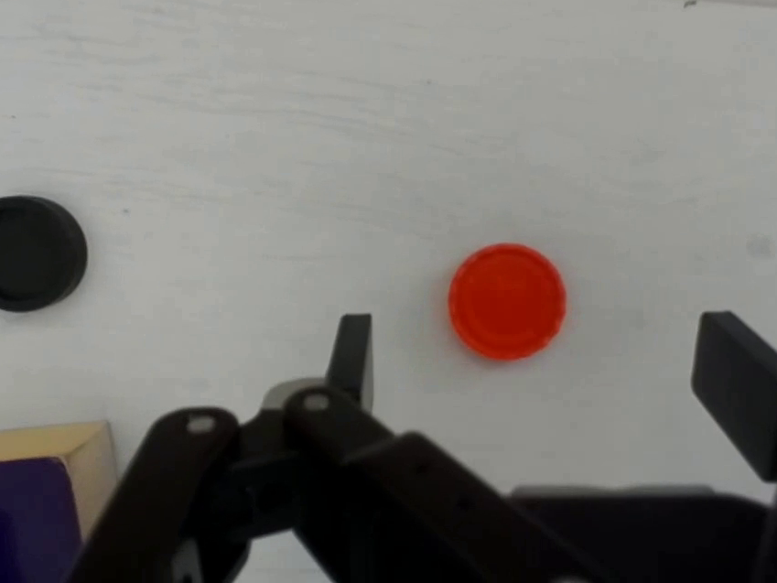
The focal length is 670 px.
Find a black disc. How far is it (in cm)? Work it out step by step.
Location: (23, 253)
Edges: (17, 196), (28, 312)
Span in pixels = √((28 - 17)² + (312 - 196)²) = 117 px
Physical span ≈ 3.1 cm
Depth = focal length · physical span / span in pixels = 670 · 3.1 / 117 = 17.8 cm
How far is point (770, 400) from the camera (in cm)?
12.9
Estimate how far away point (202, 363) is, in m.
0.190
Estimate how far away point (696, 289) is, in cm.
18.8
